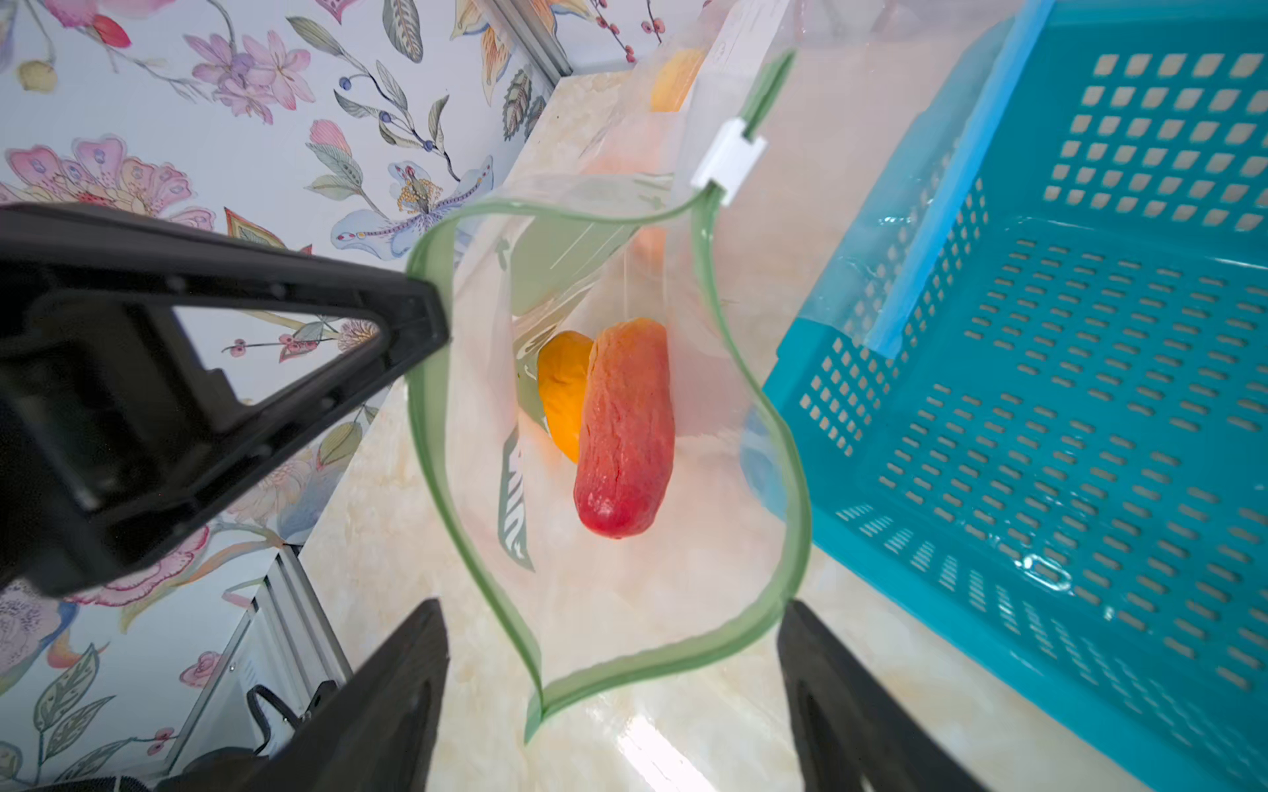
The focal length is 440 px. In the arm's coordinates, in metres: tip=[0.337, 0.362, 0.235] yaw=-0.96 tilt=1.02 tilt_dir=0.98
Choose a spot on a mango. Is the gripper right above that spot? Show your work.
Mango: pixel (623, 425)
Spot straight below the gripper: (805, 624)
Gap right in the image ≈ -0.051 m
Gap up in the image ≈ 0.083 m
Image right, in the arm's axes = (cos(yaw), sin(yaw)) = (cos(-0.96), sin(-0.96)) = (0.574, -0.819)
Image up, in the arm's axes = (-sin(yaw), cos(yaw)) = (0.819, 0.574)
Move = gap right × image right + gap up × image up = -0.051 × (0.574, -0.819) + 0.083 × (0.819, 0.574) = (0.039, 0.089) m
Target = tip + move = (0.337, 0.362) + (0.039, 0.089) = (0.376, 0.451) m
Length of the move = √(0.039² + 0.089²) = 0.097 m
Lined up (within 0.02 m)? 0.097 ≥ 0.02, so no
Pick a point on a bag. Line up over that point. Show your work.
Bag: pixel (617, 583)
Spot straight below the gripper: (805, 624)
Gap right in the image ≈ -0.130 m
Gap up in the image ≈ 0.022 m
Image right, in the arm's axes = (cos(yaw), sin(yaw)) = (cos(-0.96), sin(-0.96)) = (0.574, -0.819)
Image up, in the arm's axes = (-sin(yaw), cos(yaw)) = (0.819, 0.574)
Move = gap right × image right + gap up × image up = -0.130 × (0.574, -0.819) + 0.022 × (0.819, 0.574) = (-0.057, 0.119) m
Target = tip + move = (0.337, 0.362) + (-0.057, 0.119) = (0.280, 0.481) m
Length of the move = √((-0.057)² + 0.119²) = 0.132 m
Already lined up (within 0.02 m)? 0.132 ≥ 0.02, so no
